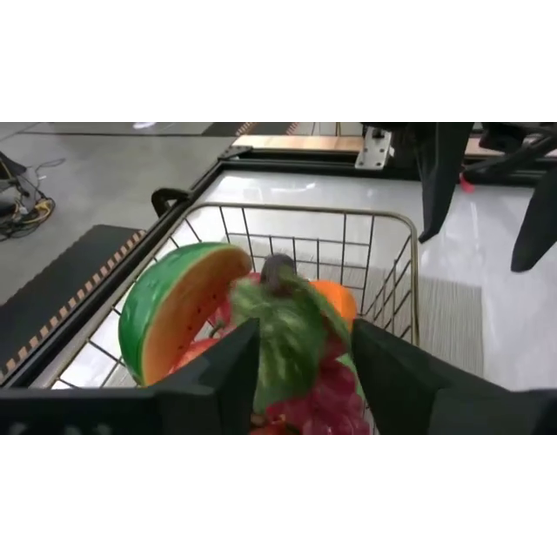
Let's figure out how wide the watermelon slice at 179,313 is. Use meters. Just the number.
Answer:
0.064
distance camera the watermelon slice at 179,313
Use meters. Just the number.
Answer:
0.212
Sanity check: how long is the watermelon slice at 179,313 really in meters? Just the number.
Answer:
0.114
